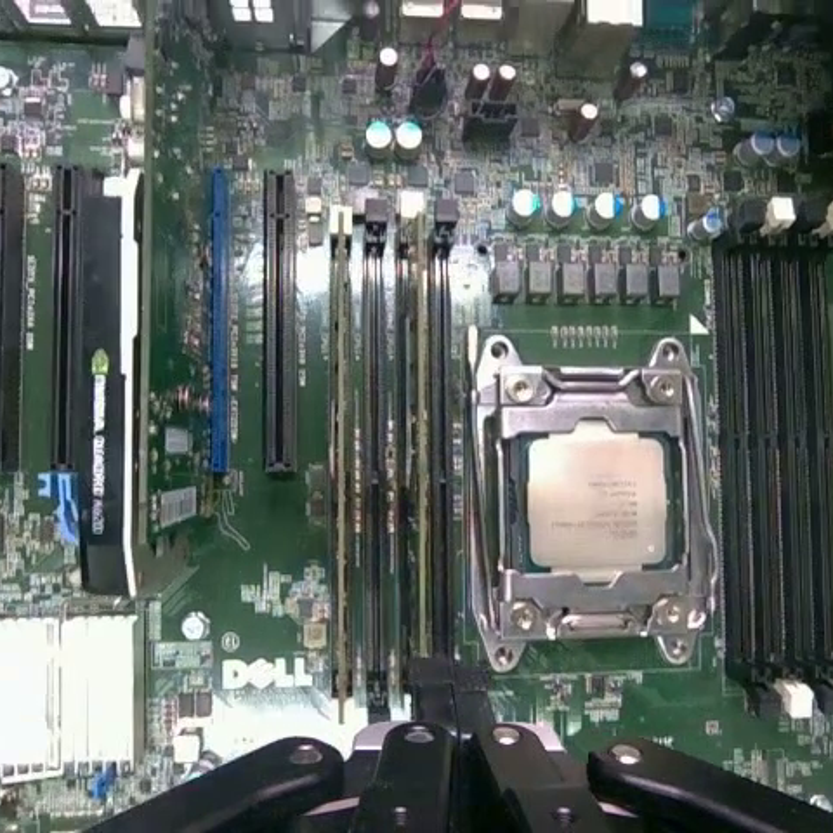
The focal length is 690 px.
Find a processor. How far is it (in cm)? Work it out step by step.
Pixel: (599, 502)
Edge pixels: (596, 422), (596, 573)
Span in the image = 573 − 422 = 151 px
Real span ≈ 4.6 cm
Depth = focal length × real span ÷ span in the image = 690 × 4.6 ÷ 151 = 21.0 cm
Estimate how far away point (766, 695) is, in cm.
20.0
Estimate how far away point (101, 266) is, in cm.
13.9
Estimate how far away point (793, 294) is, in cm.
22.2
